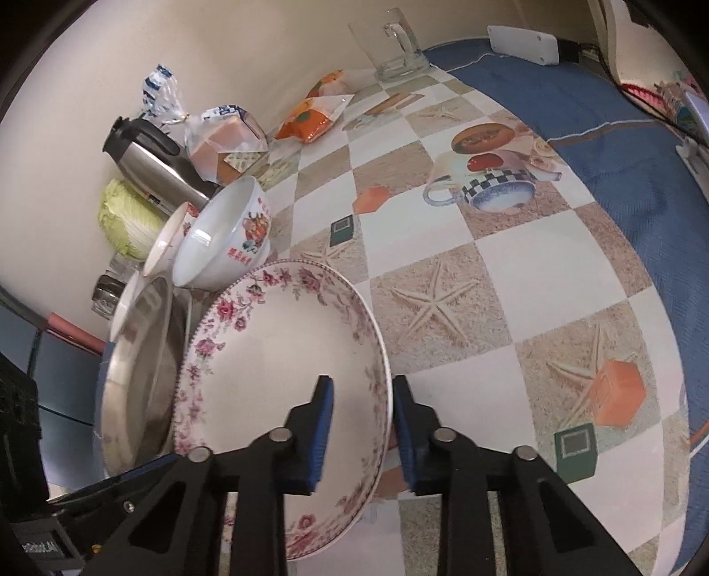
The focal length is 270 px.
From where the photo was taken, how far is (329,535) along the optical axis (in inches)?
3.32

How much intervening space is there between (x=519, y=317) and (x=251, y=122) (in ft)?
1.529

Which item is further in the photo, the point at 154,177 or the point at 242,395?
the point at 154,177

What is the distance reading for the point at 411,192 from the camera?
0.176 meters

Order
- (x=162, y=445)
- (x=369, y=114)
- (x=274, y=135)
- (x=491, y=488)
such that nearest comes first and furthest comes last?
(x=491, y=488)
(x=162, y=445)
(x=369, y=114)
(x=274, y=135)

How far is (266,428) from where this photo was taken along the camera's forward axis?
0.498 ft

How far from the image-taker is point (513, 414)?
97 mm

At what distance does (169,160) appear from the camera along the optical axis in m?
0.355

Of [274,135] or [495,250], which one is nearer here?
[495,250]

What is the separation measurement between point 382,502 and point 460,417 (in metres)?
0.056

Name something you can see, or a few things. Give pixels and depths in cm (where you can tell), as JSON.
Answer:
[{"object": "steel thermos", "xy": [150, 163], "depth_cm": 33.4}, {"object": "cabbage", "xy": [128, 217]}, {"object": "glass mug", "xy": [394, 49]}]

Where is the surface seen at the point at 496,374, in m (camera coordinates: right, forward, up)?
(0.061, 0.108, -0.028)

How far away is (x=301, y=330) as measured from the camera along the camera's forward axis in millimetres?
167

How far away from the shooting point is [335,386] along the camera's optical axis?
0.138 m

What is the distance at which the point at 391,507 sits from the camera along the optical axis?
0.104 m

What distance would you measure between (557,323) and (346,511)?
0.412 ft

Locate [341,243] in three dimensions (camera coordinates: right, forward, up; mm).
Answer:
(-13, 189, 49)

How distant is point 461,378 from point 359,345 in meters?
0.053
